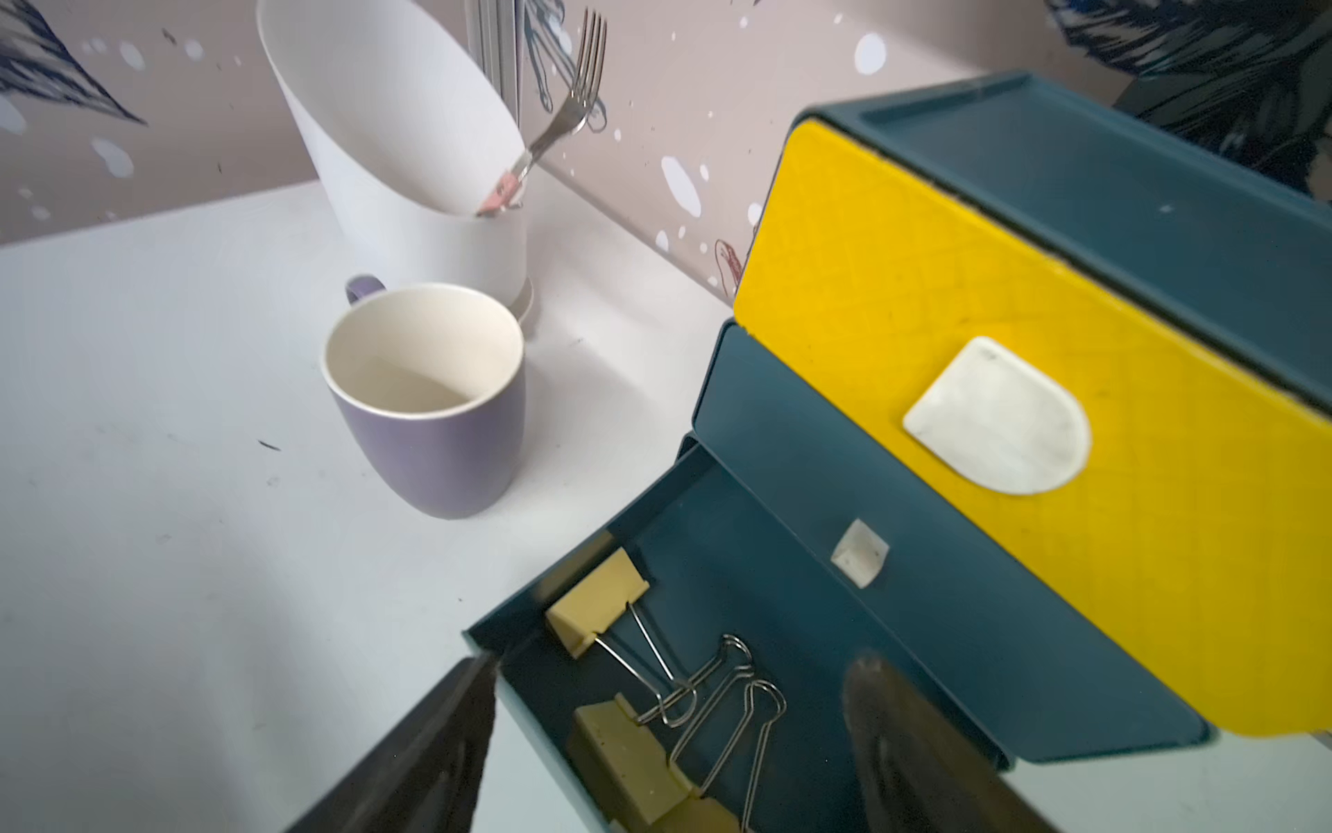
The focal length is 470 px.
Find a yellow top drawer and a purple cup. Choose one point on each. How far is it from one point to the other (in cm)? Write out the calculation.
Yellow top drawer: pixel (1181, 542), depth: about 11.0 cm
Purple cup: pixel (423, 348), depth: about 24.0 cm
Difference in the image plane: about 25.3 cm
Depth difference = 24.0 - 11.0 = 13.0 cm
Distance = sqrt(difference in the image plane^2 + depth difference^2) = sqrt(25.3^2 + 13.0^2) = 28.4 cm
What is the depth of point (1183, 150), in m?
0.208
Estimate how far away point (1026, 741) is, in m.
0.167
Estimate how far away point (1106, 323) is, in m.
0.105
